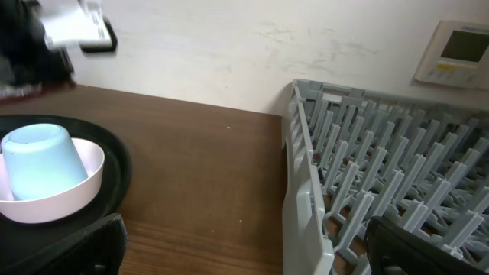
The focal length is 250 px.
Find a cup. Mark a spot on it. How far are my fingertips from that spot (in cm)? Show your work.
Where the fingertips would meet: pixel (241, 227), depth ≈ 9.5 cm
Cup: pixel (43, 161), depth ≈ 25.6 cm
Ahead = object depth − fingertip depth = 25.6 − 9.5 = 16.1 cm
Right of the fingertips ≈ -20.8 cm
Down from the fingertips ≈ -0.9 cm
Total distance = √(ahead² + right² + down²) = √(16.1² + (-20.8)² + (-0.9)²) = 26.3 cm
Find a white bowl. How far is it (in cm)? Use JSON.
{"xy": [34, 211], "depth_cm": 26.0}
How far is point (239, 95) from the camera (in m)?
0.61
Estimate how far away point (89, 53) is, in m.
0.32
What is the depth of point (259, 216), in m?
0.33
